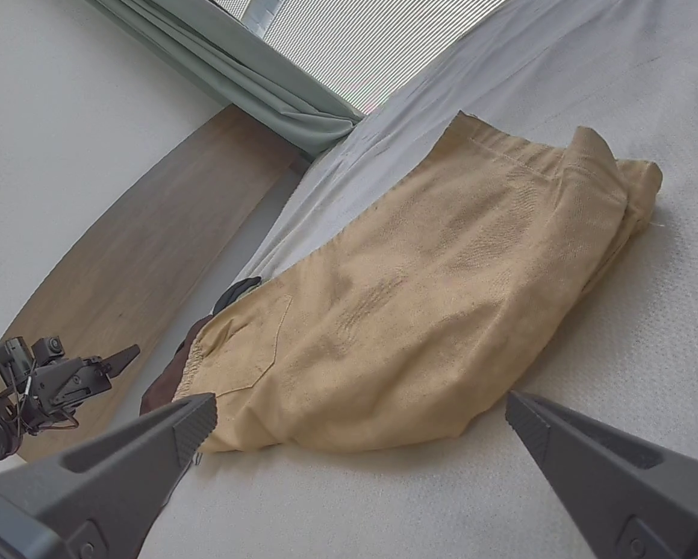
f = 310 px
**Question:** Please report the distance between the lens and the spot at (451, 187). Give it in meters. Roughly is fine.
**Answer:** 0.24 m from the camera.

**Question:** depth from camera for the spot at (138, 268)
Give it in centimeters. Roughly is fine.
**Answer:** It's 87 cm away.

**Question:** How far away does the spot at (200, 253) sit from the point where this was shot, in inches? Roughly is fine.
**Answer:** About 39 in.

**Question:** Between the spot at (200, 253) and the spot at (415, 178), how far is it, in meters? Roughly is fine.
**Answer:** 0.90 m or so.

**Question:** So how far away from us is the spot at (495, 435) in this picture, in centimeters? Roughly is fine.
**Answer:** 11 cm.

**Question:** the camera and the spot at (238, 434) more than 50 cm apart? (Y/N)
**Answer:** N.

